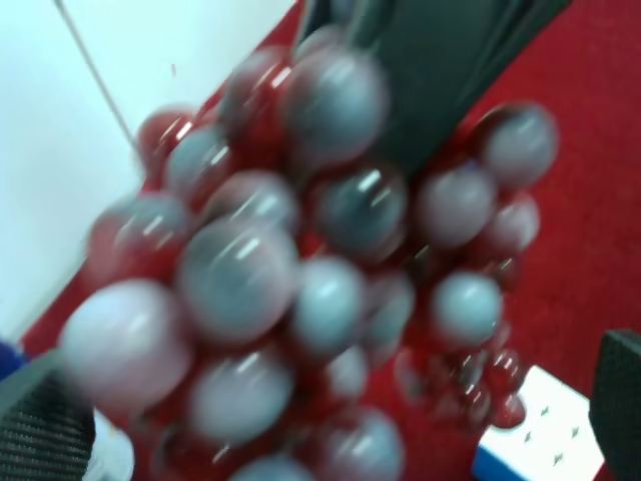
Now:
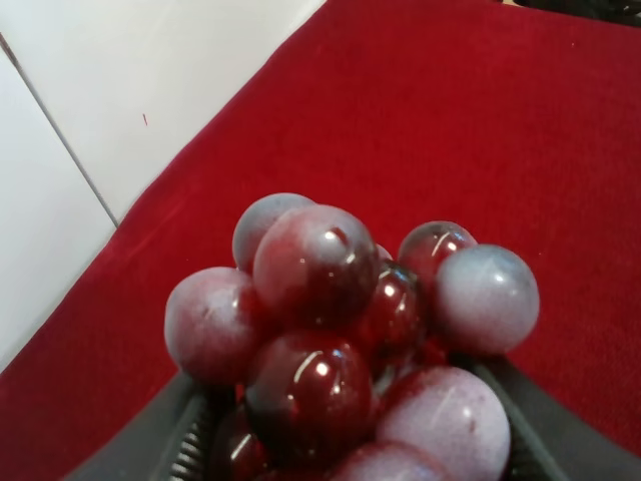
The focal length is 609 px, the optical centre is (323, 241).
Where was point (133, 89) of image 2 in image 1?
[163, 42]
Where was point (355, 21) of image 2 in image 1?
out of view
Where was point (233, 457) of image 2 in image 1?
on the gripper
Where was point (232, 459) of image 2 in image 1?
on the gripper
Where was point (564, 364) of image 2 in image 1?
[571, 280]
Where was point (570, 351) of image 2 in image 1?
[576, 269]
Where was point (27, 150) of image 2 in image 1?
[71, 96]
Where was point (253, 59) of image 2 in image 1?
[270, 17]
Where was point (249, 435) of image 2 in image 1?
on the gripper
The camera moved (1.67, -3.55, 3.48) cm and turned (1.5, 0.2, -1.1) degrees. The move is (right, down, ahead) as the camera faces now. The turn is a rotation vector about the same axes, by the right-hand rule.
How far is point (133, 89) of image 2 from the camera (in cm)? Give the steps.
In image 1: (163, 42)
Lens distortion: small
Corrected for the turn = (163, 42) rotated by (-1.5, -0.2, 1.1) degrees = (166, 56)
Parallax in x = 166 − 133 = 33 px
Pixels from centre = 166 − 323 = -157 px
Depth = (focal length × move right − pixels from centre × move ahead) ÷ parallax = (609 × 1.67 − (-157) × 3.48) ÷ 33 = (1017.03 − (-546.36)) ÷ 33 = 1563.39 ÷ 33 = 47.4 cm
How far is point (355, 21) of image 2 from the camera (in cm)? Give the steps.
In image 1: out of view, so can't triangulate
Estimated depth ≈ 64.7 cm
